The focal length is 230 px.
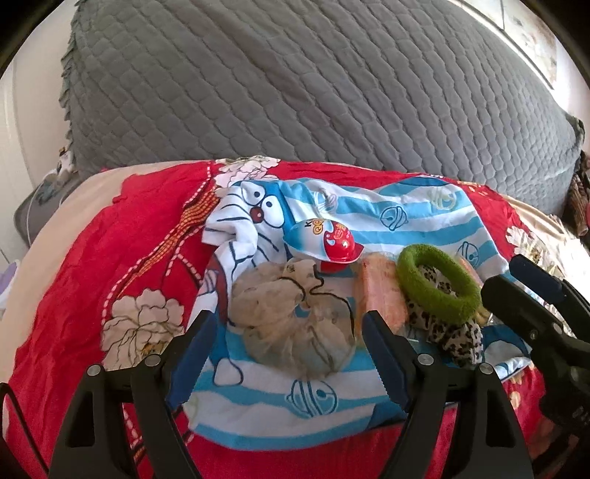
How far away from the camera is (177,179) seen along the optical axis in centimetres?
30.5

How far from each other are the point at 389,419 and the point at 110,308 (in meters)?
0.230

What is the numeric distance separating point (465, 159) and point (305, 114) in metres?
0.432

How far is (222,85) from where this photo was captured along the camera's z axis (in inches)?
13.21

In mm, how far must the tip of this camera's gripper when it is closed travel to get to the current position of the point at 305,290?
29

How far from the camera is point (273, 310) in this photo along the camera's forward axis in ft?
0.497

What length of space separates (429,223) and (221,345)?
0.255 meters

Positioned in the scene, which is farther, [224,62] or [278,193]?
[224,62]

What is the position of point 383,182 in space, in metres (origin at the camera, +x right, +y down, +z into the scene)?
(0.149, -0.113, 0.336)

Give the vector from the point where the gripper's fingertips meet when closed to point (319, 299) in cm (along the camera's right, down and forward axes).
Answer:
(2.0, -0.1, 2.9)

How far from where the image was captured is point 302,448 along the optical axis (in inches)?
3.37

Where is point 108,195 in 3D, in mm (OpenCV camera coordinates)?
(-324, -101, 298)

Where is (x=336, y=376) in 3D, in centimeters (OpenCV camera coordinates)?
(3.3, 9.1, 14.7)

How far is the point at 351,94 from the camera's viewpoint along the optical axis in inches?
14.12

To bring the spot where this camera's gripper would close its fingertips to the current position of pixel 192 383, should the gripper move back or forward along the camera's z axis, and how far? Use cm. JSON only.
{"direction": "back", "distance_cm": 5.5}

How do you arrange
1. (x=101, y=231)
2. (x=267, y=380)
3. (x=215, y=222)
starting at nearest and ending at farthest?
1. (x=267, y=380)
2. (x=215, y=222)
3. (x=101, y=231)

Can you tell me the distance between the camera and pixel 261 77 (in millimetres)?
334

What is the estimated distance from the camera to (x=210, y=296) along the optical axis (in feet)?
0.463

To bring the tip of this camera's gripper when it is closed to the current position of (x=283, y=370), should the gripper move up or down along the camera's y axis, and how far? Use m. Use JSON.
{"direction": "down", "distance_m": 0.047}

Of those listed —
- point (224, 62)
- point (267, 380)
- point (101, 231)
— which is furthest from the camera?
point (224, 62)

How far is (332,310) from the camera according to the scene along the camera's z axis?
0.159m

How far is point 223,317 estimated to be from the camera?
154 millimetres

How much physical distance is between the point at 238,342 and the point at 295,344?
0.043 metres

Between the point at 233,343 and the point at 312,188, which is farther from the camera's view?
the point at 312,188

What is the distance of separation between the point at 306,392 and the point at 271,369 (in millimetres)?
30

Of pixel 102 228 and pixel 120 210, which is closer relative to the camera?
pixel 102 228

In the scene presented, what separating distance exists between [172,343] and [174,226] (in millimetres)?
194
